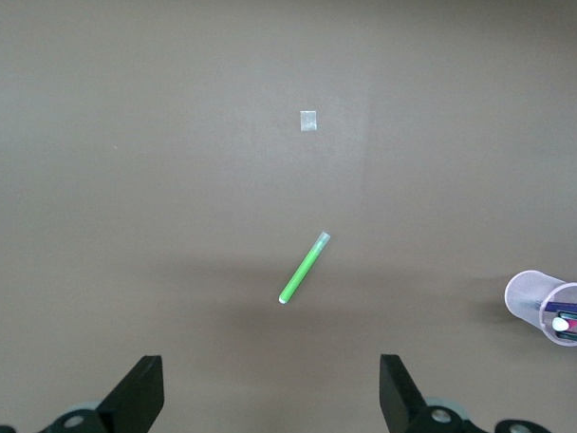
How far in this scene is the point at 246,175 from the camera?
571mm

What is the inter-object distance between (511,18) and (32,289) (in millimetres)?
853

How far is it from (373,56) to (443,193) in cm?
23.4

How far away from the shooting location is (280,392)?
0.604m

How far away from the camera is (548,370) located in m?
0.593

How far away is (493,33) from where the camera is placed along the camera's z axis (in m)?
0.543

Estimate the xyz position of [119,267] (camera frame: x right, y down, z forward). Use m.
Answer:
(-0.271, 0.081, 0.589)

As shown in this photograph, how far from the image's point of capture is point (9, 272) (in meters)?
0.593

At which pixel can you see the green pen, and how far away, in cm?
[303,268], 57.3 cm

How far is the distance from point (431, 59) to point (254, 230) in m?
0.372

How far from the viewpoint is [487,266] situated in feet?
1.895

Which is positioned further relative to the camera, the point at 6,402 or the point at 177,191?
the point at 6,402

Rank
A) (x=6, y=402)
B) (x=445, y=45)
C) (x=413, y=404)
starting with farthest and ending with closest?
1. (x=6, y=402)
2. (x=445, y=45)
3. (x=413, y=404)

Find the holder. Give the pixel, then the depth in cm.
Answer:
[526, 296], 53.1 cm

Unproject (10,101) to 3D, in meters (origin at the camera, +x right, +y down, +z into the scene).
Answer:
(-0.423, -0.175, 0.567)

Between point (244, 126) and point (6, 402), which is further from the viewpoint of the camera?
point (6, 402)

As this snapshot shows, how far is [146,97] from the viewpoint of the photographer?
1.845 ft

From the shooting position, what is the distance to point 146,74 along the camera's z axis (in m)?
0.559

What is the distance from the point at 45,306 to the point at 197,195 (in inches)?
12.29
